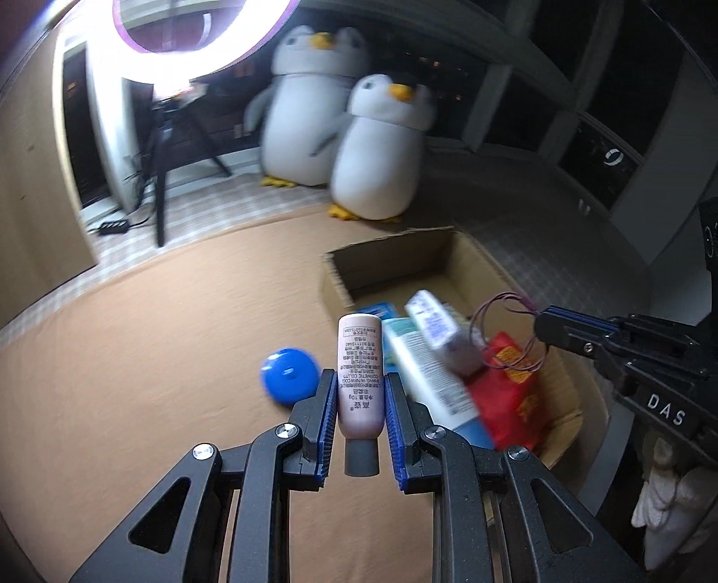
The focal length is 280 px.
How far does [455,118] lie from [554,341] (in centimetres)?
78.8

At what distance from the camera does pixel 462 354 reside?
207mm

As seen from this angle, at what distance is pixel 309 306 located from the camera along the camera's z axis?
28.4cm

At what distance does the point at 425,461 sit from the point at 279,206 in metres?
0.385

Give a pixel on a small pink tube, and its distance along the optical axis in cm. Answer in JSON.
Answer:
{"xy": [360, 359], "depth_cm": 11.4}

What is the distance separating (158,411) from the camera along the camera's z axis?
18.7 cm

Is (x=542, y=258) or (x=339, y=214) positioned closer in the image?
(x=339, y=214)

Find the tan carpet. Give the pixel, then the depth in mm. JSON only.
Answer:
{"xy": [135, 359], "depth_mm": 206}

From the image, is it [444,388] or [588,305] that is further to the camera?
[588,305]

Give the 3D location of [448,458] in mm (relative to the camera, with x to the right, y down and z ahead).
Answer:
(25, 43, 67)

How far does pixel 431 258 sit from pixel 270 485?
12.21 inches

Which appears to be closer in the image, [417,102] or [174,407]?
[174,407]

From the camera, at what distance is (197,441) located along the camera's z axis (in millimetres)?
183

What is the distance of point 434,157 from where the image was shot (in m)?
0.615

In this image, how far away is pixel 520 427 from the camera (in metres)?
0.184

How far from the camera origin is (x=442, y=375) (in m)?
0.207

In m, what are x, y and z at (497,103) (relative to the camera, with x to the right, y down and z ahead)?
(0.404, -0.596, 0.578)

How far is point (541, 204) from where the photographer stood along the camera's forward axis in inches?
24.54

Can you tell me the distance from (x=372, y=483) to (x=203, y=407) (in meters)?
0.158
